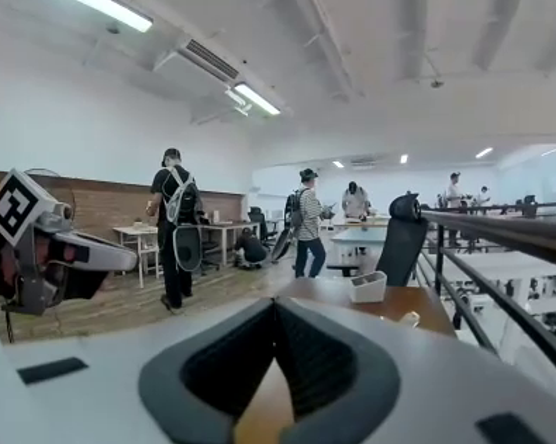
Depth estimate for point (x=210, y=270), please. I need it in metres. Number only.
3.5
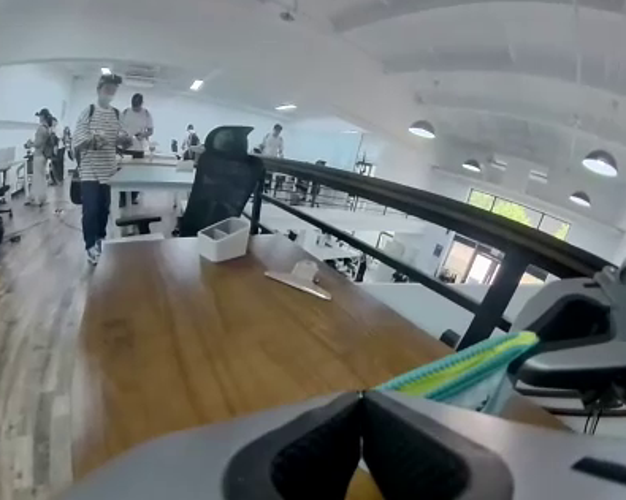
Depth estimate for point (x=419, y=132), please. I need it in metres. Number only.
3.9
